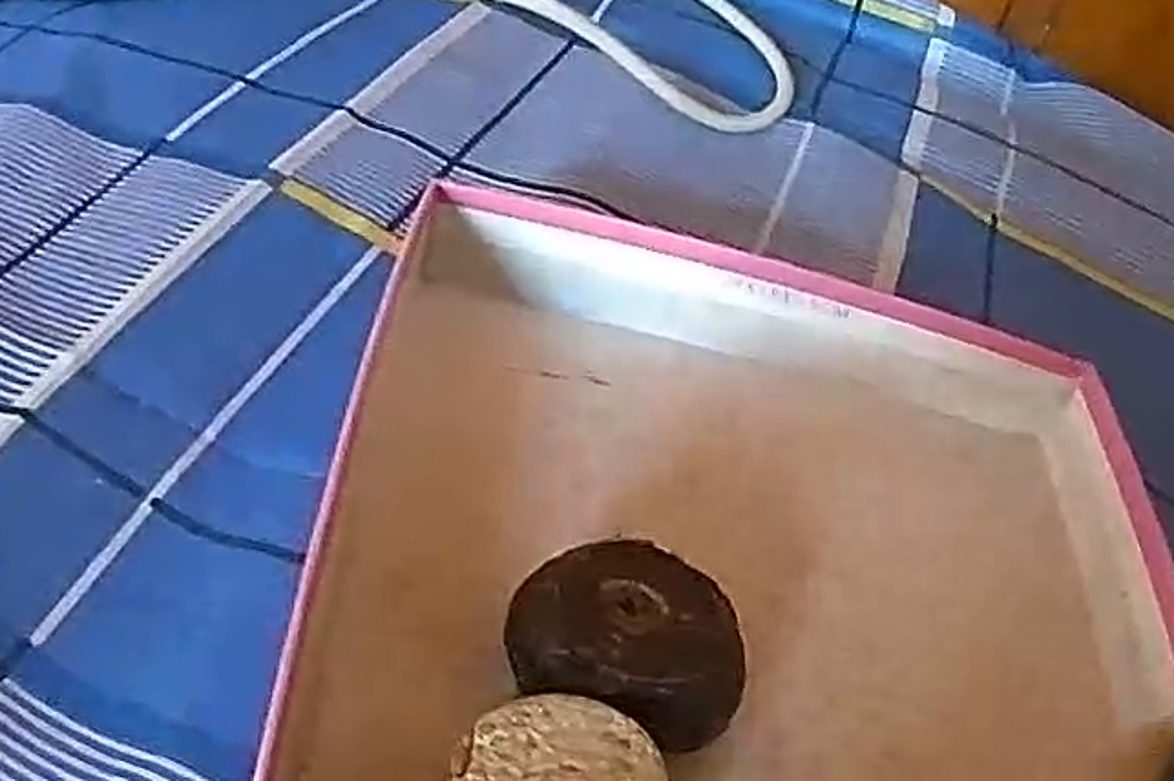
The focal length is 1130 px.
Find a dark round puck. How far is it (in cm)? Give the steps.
Pixel: (627, 630)
Edge pixels: (518, 587), (743, 684)
Size in pixels = sqrt((743 - 518)**2 + (684 - 587)**2) = 245 px
Physical size ~ 4.4 cm
Distance = focal length * physical size / size in pixels = 1130 * 4.4 / 245 = 20.3 cm
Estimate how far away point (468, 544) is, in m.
0.228
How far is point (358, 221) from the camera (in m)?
0.296
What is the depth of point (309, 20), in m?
0.370
